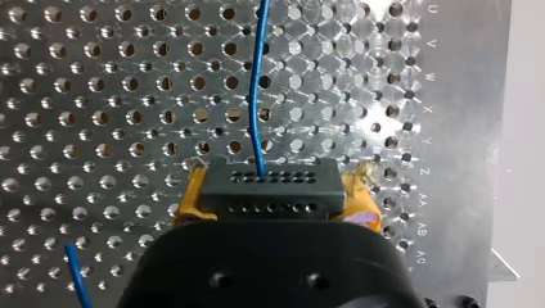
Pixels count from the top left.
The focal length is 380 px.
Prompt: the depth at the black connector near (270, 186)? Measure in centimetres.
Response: around 11.3 cm

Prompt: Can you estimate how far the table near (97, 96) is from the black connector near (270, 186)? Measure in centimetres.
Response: around 16.7 cm

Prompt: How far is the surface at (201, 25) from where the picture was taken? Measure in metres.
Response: around 0.229 m

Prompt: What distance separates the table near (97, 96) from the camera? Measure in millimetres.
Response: around 234 mm

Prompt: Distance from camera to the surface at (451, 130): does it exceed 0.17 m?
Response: yes

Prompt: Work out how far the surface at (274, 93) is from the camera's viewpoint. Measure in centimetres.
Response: around 23.9 cm

